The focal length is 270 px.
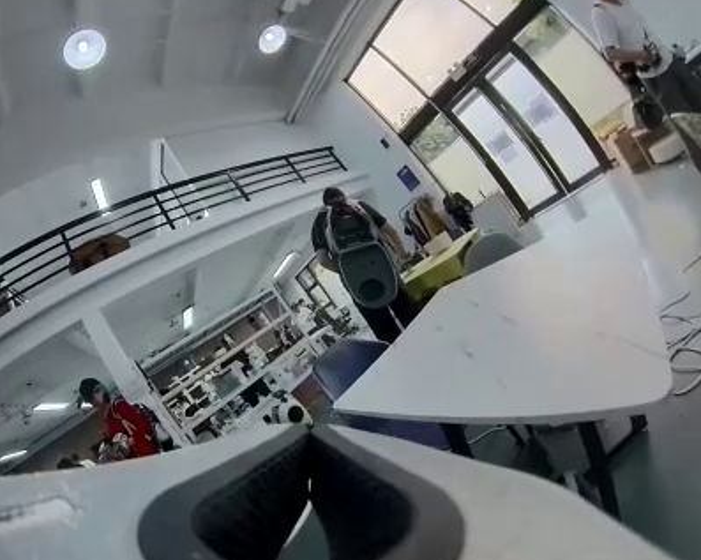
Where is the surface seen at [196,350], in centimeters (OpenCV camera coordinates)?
(-193.9, 90.2, 298.3)

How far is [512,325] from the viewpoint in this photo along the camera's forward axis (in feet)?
1.578

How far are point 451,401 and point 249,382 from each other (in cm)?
285.9

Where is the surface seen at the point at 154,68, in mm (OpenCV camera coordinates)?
(-3176, -3716, 3146)

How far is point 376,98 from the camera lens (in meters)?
4.477

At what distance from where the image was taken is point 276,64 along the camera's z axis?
14.835 feet

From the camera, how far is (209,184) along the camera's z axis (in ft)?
11.507

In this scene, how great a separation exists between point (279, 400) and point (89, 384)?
64.11 inches

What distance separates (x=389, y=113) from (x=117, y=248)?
4900mm

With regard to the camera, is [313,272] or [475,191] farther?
[313,272]

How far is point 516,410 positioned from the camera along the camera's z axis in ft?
0.957

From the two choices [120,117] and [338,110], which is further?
[338,110]

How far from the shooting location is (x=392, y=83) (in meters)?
4.203

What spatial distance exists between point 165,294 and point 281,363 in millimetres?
2100

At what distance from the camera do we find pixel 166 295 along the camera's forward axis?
11.469 feet

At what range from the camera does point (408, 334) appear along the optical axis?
0.830 m

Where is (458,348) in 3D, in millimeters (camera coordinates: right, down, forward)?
(229, 142, 545)

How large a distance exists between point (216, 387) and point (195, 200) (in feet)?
8.256

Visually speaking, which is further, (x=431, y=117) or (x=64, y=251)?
(x=431, y=117)

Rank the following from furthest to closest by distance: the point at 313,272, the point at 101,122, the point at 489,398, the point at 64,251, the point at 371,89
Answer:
the point at 313,272, the point at 371,89, the point at 101,122, the point at 64,251, the point at 489,398

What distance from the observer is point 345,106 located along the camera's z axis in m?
4.732

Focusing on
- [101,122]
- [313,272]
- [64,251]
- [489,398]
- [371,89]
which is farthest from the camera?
[313,272]

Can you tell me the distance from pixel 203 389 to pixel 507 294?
3.184 m
